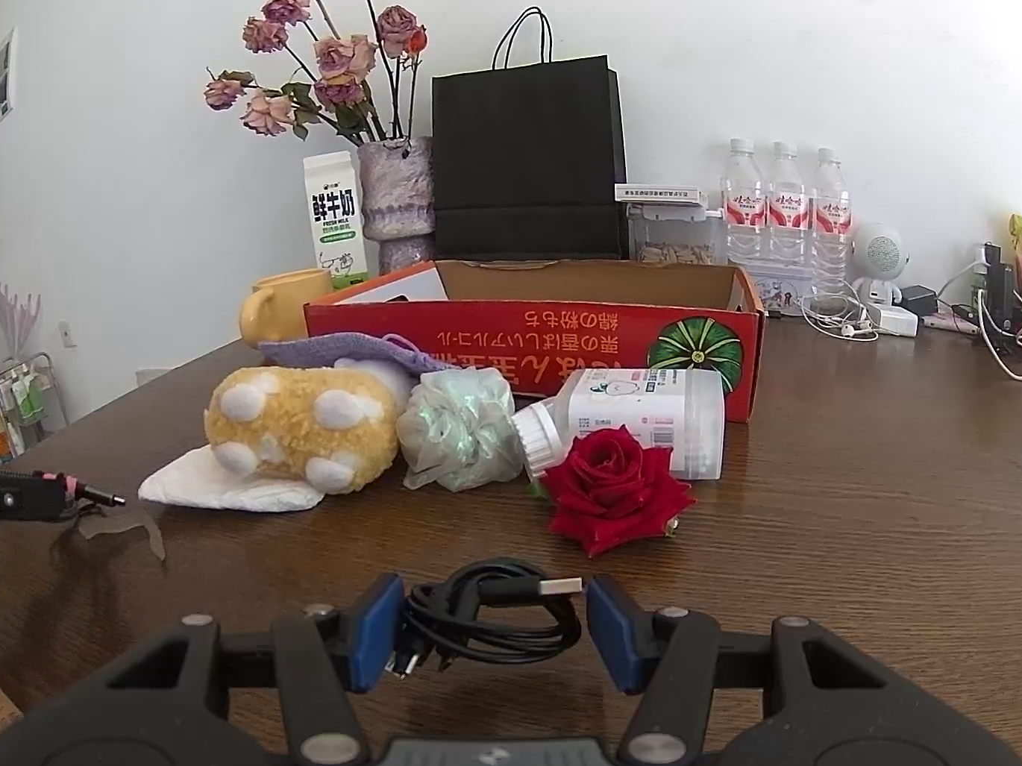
(1) Can I get the width of the yellow plush toy seen at <301, 428> (mm)?
Solution: 56 mm.
(2) Work out how far the white cloth seen at <227, 490> is from the camera's viewpoint. Answer in mm.
Solution: 261 mm.
(3) Which is more close to camera, the yellow plush toy seen at <301, 428> or the red cardboard box seen at <533, 345>?
Solution: The yellow plush toy.
